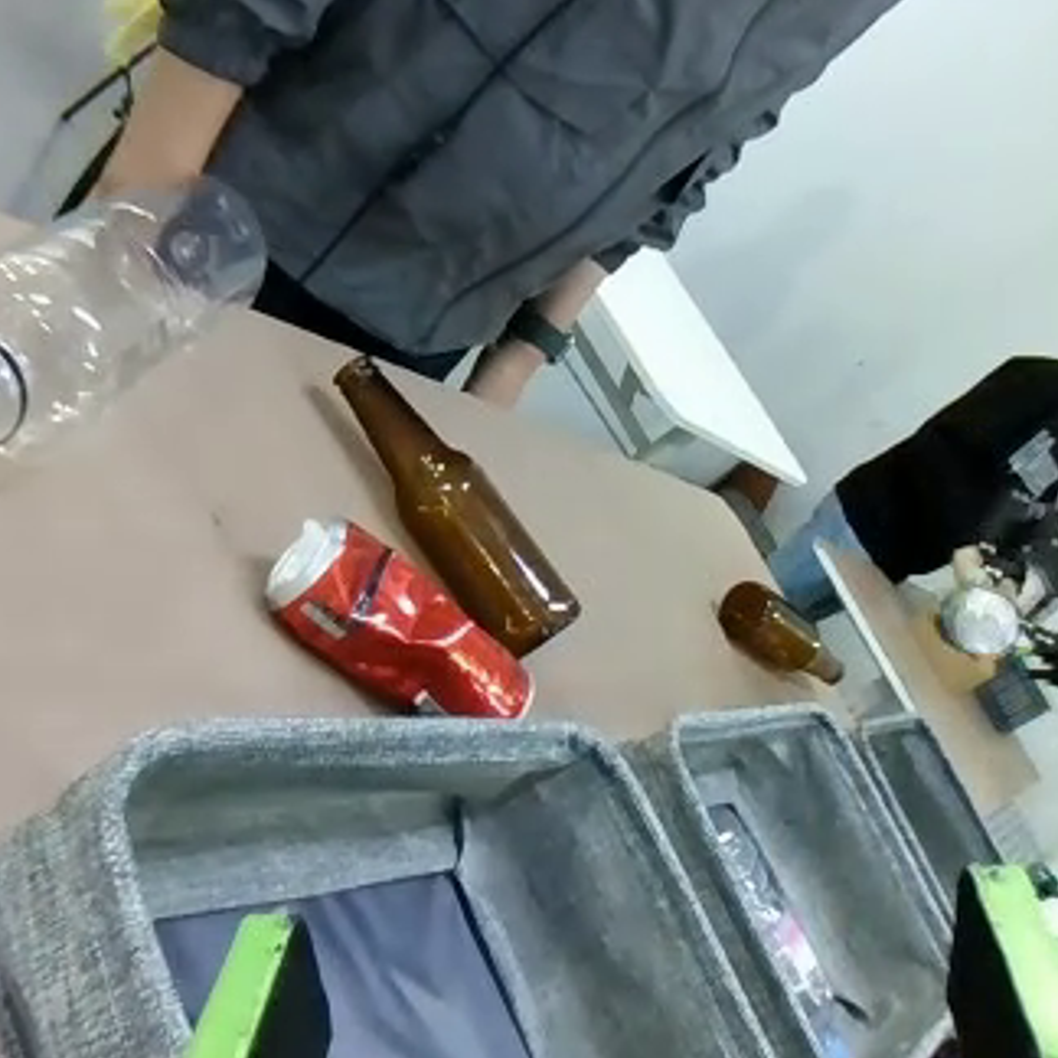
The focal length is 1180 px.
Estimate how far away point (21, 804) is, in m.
0.349
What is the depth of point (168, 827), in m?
0.362
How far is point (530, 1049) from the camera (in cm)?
47.1
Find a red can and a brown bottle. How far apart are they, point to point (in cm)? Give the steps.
Red can: pixel (351, 595), depth ≈ 49.9 cm
Brown bottle: pixel (481, 550), depth ≈ 62.3 cm
Gap in the image plane ≈ 6.0 cm
Depth gap = 62.3 - 49.9 = 12.4 cm
Distance = √(gap in the image plane² + depth gap²) = √(6.0² + 12.4²) = 13.8 cm
